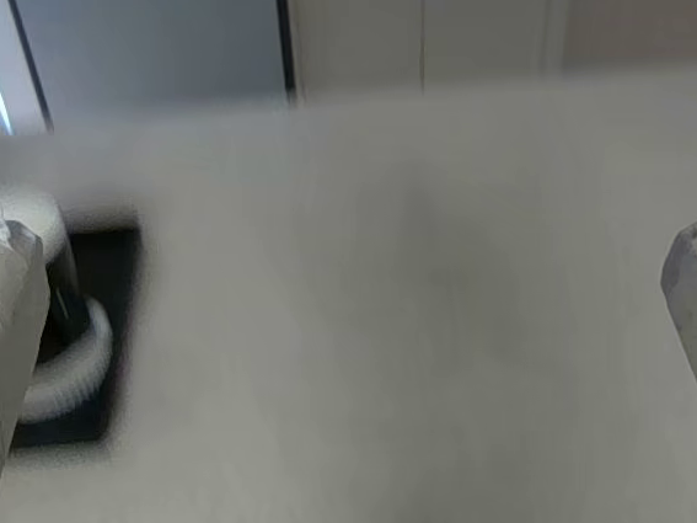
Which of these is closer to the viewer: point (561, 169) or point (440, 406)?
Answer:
Point (440, 406).
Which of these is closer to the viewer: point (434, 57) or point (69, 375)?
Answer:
Point (69, 375).
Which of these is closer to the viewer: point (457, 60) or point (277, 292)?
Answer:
Point (277, 292).
